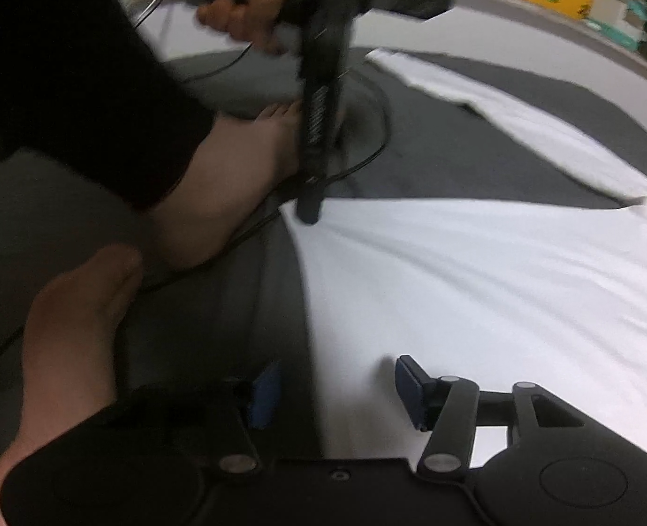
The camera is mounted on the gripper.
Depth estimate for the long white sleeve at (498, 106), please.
It's roughly 36.9cm from the lens.

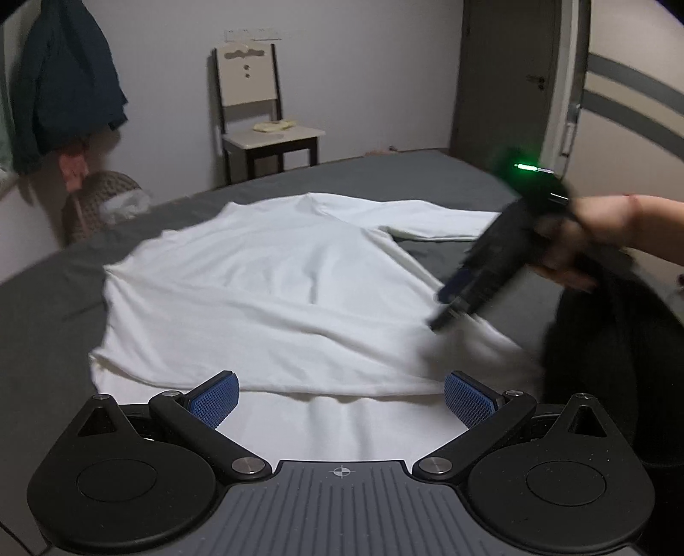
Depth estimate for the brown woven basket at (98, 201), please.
It's roughly 121.3cm from the lens.

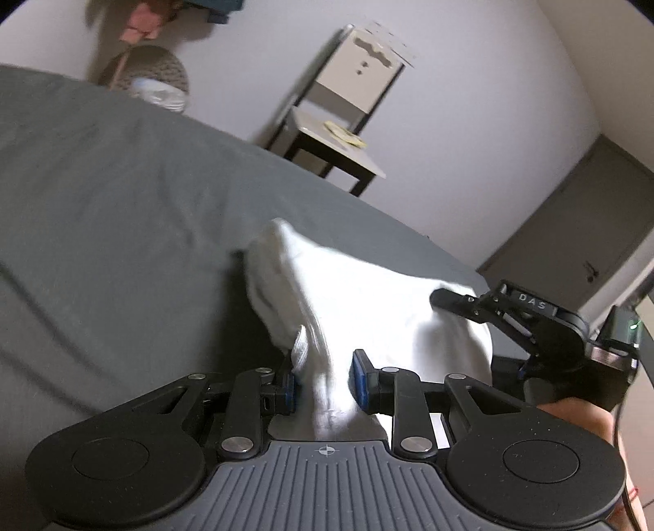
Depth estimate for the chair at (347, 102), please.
It's roughly 131.2cm from the lens.

